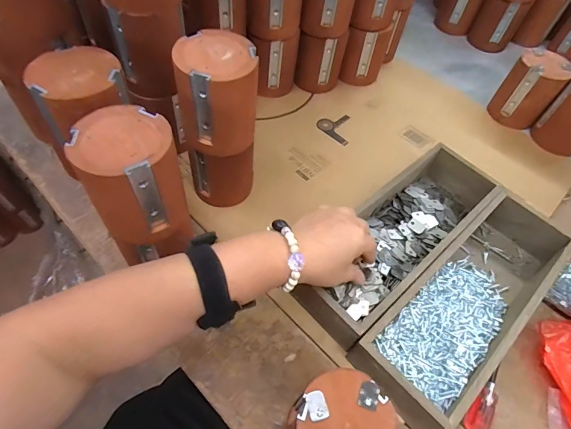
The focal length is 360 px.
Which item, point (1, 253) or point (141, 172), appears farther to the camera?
point (1, 253)

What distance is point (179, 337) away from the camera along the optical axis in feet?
0.921

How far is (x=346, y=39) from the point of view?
1.835 feet

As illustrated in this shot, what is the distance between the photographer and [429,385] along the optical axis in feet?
1.071

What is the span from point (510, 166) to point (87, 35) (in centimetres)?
62.7

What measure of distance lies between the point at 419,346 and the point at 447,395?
0.047 metres

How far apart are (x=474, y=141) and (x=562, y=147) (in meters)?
0.135

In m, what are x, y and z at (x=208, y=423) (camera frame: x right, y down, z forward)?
(-0.097, 0.261, 0.453)

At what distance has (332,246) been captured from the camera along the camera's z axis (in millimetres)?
314

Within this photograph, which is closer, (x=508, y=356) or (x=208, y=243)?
(x=208, y=243)

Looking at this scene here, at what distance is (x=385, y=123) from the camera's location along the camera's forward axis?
1.929ft

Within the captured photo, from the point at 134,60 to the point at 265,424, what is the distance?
397 mm

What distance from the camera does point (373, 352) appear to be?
327mm

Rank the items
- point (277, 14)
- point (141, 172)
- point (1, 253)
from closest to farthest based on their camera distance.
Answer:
point (141, 172)
point (277, 14)
point (1, 253)

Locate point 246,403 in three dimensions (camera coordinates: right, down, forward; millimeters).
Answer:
(-39, 188, 360)

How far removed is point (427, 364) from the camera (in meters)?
0.341

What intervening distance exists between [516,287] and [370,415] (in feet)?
0.896

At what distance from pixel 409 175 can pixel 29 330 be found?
42.3cm

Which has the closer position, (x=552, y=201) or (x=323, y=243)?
(x=323, y=243)

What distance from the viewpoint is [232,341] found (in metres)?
0.396

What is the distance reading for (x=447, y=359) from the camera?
342 millimetres

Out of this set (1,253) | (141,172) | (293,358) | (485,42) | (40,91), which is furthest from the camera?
(1,253)

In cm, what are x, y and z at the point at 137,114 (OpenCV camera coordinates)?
(-12.1, -8.1, 29.5)
